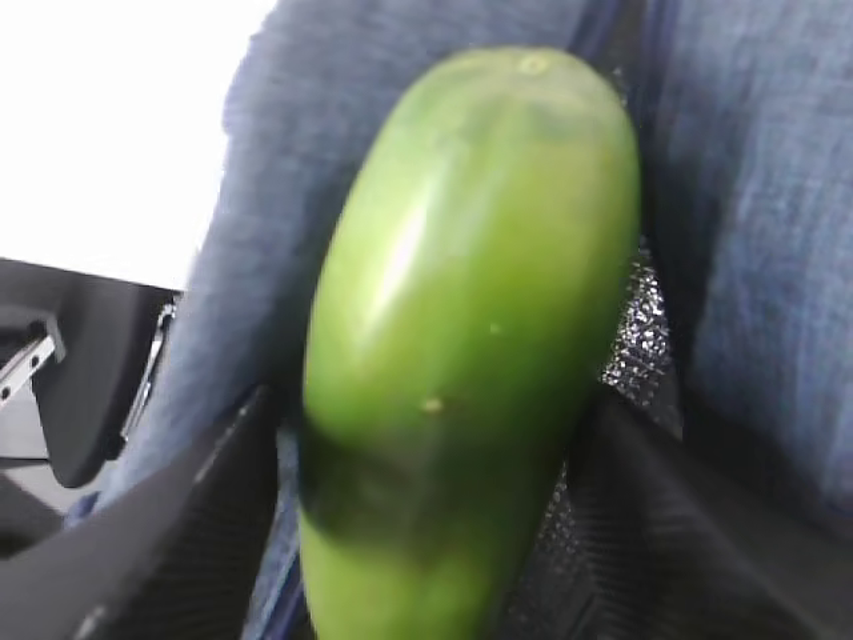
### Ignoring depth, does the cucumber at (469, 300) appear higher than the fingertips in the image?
Yes.

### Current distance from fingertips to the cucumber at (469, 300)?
1.7 in.

